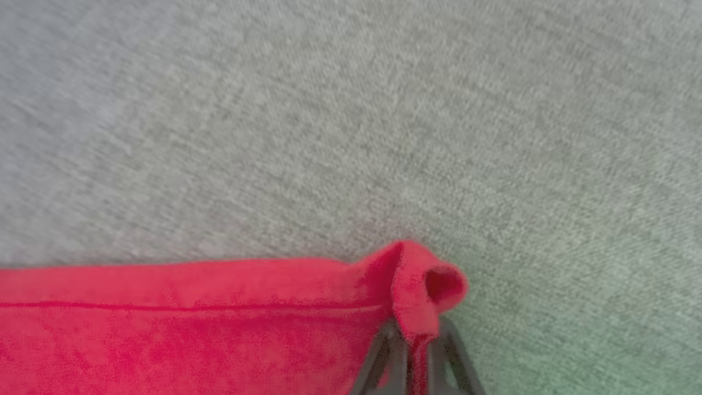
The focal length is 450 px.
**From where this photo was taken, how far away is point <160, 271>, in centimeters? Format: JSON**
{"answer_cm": 11.2}

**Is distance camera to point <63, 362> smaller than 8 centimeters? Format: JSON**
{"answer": false}

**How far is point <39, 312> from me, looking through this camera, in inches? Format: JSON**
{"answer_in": 4.4}

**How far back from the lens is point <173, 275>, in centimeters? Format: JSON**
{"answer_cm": 11.1}

